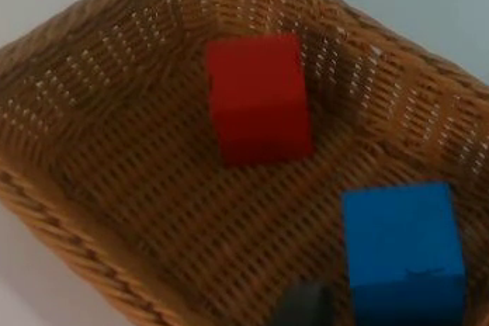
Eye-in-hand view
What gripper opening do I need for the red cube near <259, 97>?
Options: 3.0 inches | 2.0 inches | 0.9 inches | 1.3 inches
2.0 inches
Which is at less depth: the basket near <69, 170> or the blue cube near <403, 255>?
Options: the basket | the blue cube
the blue cube
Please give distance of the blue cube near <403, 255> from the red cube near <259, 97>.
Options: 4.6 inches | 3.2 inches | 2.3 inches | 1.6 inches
4.6 inches
